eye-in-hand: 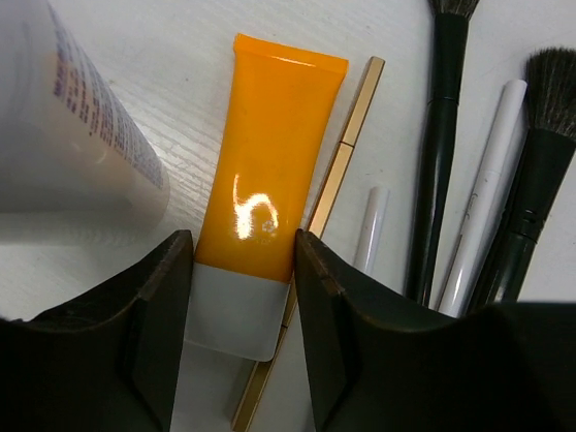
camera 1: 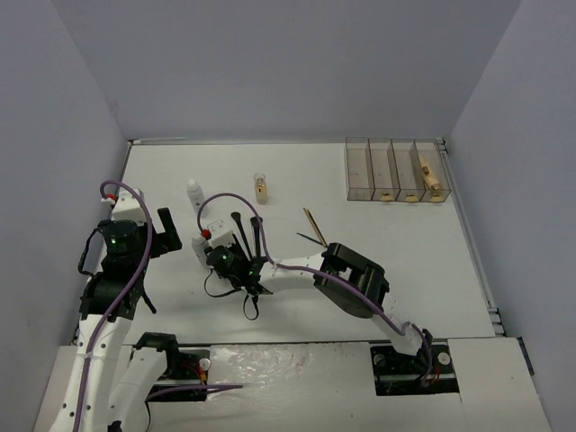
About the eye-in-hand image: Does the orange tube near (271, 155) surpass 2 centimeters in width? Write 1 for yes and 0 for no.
1
